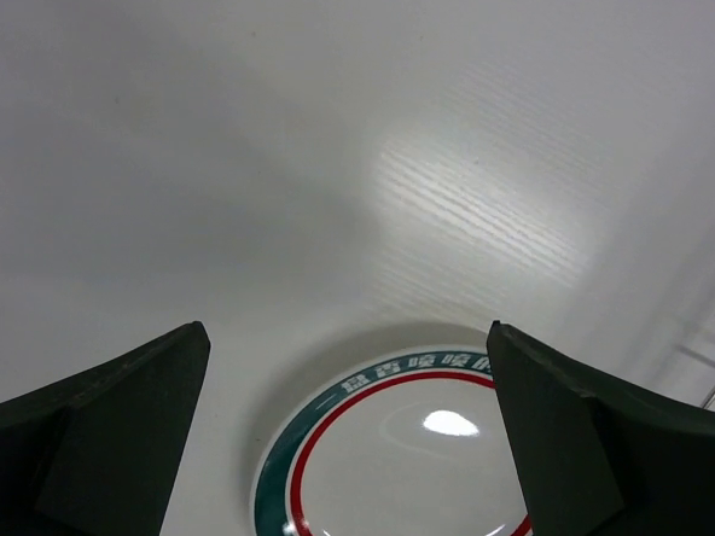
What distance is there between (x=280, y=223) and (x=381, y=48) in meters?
0.091

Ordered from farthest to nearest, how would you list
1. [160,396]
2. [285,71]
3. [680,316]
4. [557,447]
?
1. [680,316]
2. [285,71]
3. [160,396]
4. [557,447]

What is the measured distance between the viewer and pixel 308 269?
235mm

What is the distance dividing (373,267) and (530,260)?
0.272ft

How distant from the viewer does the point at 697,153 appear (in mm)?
233

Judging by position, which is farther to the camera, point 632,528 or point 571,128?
point 571,128

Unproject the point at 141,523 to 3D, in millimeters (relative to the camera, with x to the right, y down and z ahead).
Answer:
(-48, 56, 104)

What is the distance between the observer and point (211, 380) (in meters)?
0.245

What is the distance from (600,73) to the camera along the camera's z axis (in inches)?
8.67

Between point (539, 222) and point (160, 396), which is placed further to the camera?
point (539, 222)

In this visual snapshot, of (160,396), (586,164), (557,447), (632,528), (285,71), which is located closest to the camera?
(632,528)

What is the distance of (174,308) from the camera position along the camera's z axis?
0.233 m

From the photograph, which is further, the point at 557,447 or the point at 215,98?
the point at 215,98

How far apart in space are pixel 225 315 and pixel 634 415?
19.8 centimetres

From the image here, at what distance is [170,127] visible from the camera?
210 millimetres

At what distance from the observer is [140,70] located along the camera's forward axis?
0.202 meters

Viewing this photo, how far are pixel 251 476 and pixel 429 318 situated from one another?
13.5 cm

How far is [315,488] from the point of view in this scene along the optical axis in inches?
10.46

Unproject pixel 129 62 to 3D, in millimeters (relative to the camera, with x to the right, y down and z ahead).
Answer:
(-96, -87, 201)

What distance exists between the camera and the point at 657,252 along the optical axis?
0.828 feet

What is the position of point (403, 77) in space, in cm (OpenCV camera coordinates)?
(2.1, -8.6, 21.3)

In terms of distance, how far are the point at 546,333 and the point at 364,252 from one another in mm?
113

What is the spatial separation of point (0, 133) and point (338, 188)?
0.479 feet
